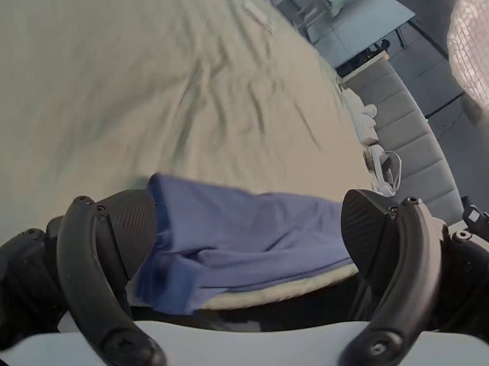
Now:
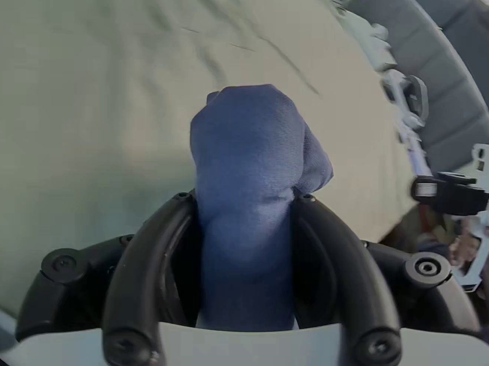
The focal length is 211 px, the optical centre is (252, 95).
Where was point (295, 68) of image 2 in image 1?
[306, 123]
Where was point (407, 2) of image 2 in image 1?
[400, 90]
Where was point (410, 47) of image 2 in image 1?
[394, 128]
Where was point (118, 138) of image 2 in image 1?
[193, 130]
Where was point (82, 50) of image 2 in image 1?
[170, 53]
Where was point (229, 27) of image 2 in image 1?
[267, 79]
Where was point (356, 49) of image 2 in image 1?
[349, 122]
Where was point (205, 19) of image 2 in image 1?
[252, 66]
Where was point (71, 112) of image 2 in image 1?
[159, 97]
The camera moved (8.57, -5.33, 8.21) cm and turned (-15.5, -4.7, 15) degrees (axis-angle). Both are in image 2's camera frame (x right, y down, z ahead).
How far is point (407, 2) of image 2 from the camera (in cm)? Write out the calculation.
Same point in image 1: (400, 90)
Lens distortion: too large to triangulate
Depth by eye ≈ 82.3 cm
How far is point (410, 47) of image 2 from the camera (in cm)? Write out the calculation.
Same point in image 1: (394, 128)
Lens distortion: too large to triangulate
Depth by eye ≈ 81.8 cm
